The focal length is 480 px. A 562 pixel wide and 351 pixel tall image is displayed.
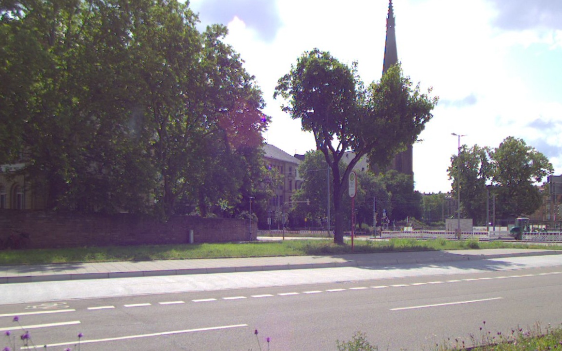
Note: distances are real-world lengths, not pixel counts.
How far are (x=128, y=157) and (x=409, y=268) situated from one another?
20897 millimetres

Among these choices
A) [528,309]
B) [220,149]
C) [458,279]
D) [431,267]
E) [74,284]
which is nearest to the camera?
[528,309]

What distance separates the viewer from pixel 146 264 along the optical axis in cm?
1471

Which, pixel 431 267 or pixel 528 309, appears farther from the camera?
pixel 431 267

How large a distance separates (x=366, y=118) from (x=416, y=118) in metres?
2.80

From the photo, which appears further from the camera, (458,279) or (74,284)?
(458,279)

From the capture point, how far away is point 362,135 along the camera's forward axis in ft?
90.5

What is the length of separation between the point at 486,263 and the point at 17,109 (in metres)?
22.7

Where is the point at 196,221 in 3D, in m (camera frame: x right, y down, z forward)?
(-7.63, 3.94, 42.58)

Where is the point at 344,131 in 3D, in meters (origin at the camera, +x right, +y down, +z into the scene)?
(3.83, -2.54, 29.01)

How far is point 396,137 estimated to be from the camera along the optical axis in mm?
25958

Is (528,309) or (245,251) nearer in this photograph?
(528,309)

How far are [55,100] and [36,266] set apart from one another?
14515mm

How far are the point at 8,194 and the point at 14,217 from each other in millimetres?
17775

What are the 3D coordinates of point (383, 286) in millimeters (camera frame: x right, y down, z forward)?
(2530, 2632, 11633)

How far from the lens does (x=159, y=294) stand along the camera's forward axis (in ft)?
33.5

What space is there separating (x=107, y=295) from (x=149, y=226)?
1097 inches

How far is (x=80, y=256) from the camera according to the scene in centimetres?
1612

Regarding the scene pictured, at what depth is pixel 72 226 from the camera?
102 ft

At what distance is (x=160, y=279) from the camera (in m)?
12.8

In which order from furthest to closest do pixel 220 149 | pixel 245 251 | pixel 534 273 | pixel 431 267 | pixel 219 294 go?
pixel 220 149
pixel 245 251
pixel 431 267
pixel 534 273
pixel 219 294

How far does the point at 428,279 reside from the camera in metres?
13.0

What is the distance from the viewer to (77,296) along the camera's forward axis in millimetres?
10143
